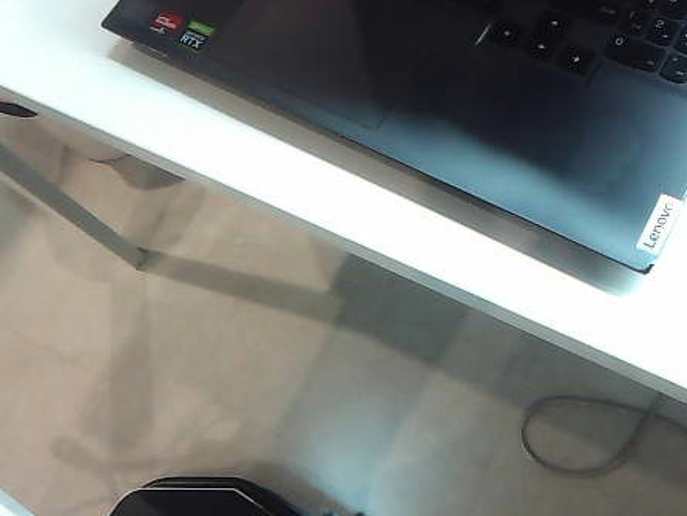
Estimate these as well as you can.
Checking: how far is the point at [593, 294] from my camera right now, in inches? Leave out the unit.
Answer:
14
Checking: how far is the point at [51, 295] from my camera right now, in inches? Leave out the unit.
Answer:
52
Checking: how far is the point at [53, 161] from my camera right now, in inches? Leave out the unit.
Answer:
56
Checking: how far is the point at [207, 407] from my camera right now, in inches? Leave out the unit.
Answer:
46
Checking: how far is the point at [67, 113] from my camera right now, in inches? Leave out the unit.
Answer:
18
Checking: how far is the point at [670, 427] from my camera right now, in inches? Leave out the unit.
Answer:
40
